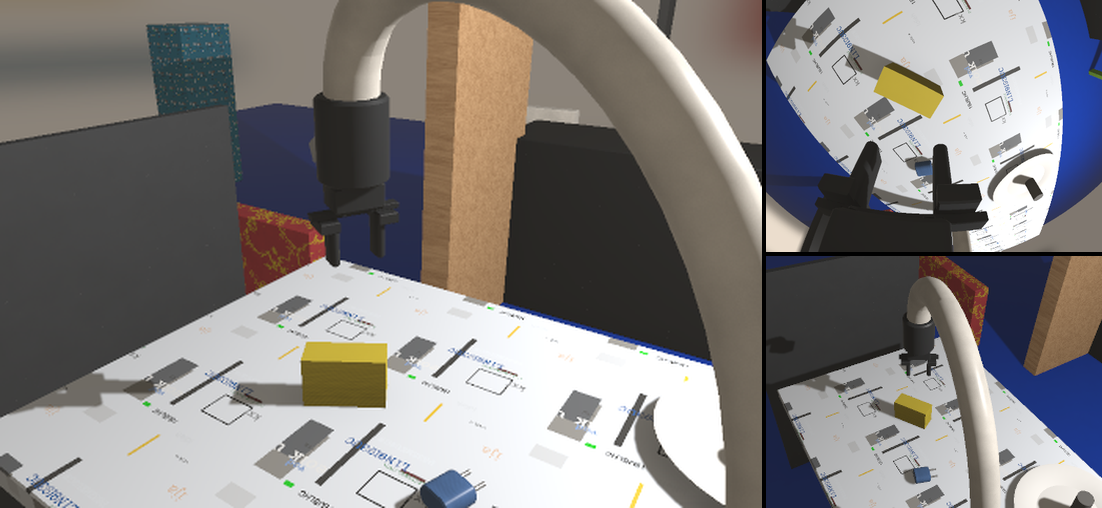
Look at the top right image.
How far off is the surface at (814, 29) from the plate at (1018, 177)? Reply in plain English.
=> Straight line: 62.7 cm.
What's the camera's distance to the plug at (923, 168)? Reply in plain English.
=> The camera is 32.0 cm from the plug at (923, 168).
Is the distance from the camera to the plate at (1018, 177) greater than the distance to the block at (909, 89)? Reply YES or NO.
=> YES
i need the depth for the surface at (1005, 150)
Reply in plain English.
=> Approximately 33.6 cm.
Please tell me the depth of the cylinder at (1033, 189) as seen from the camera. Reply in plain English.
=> The camera is 36.5 cm from the cylinder at (1033, 189).
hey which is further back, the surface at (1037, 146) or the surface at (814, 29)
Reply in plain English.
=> The surface at (1037, 146) is the farther one.
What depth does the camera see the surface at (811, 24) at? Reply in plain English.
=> Depth: 17.4 cm.
